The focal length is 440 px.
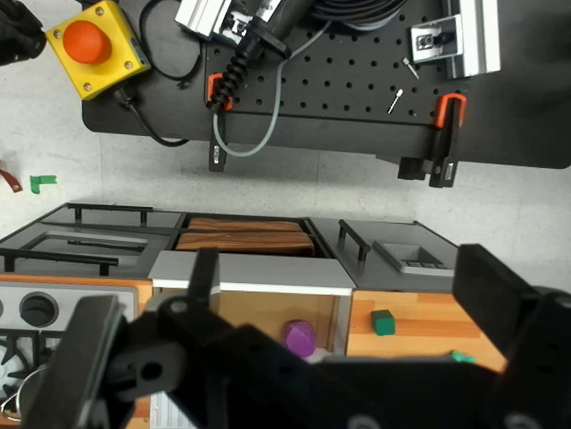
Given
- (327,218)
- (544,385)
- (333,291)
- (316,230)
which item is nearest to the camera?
(544,385)

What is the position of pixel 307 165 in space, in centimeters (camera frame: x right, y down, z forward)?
(6.4, -14.3, 127.8)

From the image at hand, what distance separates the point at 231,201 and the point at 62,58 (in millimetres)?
825

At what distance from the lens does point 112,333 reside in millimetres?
101

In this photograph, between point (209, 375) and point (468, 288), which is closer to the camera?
point (209, 375)

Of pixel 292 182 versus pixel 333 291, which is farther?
pixel 292 182

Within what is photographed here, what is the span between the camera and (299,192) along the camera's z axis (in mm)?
1296

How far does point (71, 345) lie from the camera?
3.79 inches

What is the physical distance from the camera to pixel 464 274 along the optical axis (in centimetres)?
16.1

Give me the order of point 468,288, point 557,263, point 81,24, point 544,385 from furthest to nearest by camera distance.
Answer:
point 557,263 > point 81,24 > point 468,288 > point 544,385

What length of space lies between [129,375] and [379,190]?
1.26 meters

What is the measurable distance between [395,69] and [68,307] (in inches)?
23.27

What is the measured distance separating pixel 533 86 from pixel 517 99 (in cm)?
2.5

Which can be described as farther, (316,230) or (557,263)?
(557,263)

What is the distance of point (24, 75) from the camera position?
44.81 inches

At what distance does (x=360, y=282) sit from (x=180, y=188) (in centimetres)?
69.2

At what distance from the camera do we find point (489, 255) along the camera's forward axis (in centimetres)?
15.0

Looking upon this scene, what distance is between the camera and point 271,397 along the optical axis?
0.08 m

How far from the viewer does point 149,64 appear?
1.645 feet

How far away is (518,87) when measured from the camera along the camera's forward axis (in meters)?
0.58

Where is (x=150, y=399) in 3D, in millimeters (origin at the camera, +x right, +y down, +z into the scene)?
(-228, 311, 722)

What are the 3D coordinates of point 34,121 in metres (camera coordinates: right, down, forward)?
(-0.691, -0.255, 1.167)

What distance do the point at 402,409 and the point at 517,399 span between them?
0.064 ft
